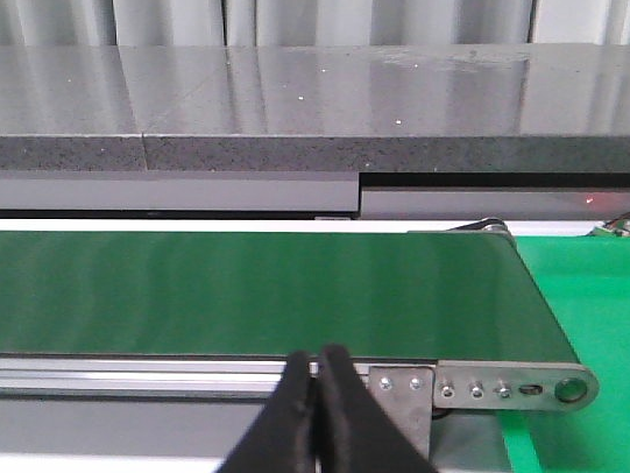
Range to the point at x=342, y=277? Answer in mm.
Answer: Approx. 376 mm.
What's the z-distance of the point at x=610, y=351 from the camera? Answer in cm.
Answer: Approx. 40.9 cm.
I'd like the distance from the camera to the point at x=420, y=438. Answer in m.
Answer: Approx. 0.317 m.
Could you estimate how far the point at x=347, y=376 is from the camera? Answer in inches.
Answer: Approx. 3.9 in.
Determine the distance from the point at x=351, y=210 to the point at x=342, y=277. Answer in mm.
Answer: Approx. 257 mm.
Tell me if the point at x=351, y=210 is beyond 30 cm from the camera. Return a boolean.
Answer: True
